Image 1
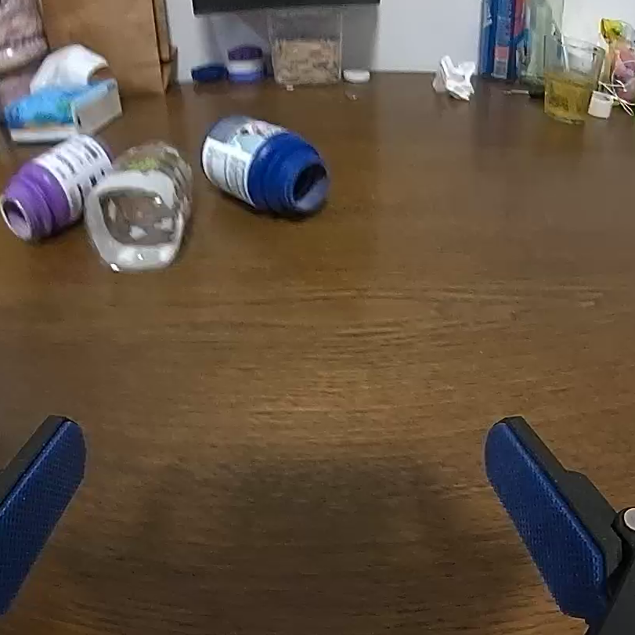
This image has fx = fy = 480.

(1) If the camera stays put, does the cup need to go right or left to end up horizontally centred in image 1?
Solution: left
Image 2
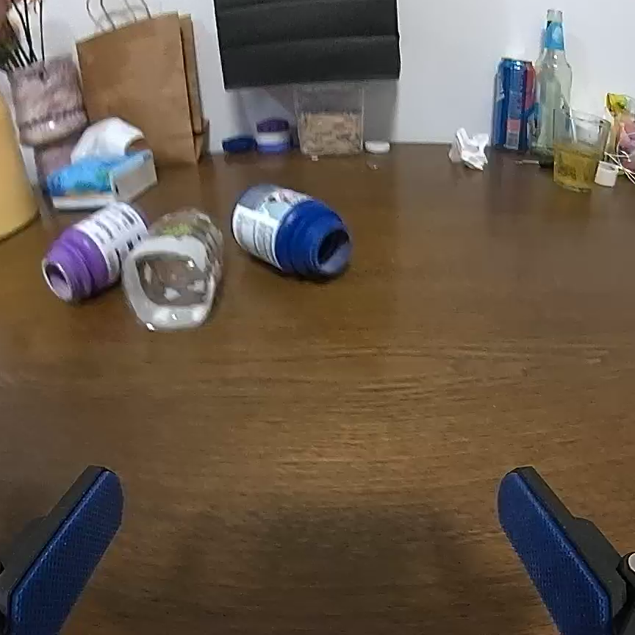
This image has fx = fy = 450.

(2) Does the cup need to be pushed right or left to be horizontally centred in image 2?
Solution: left
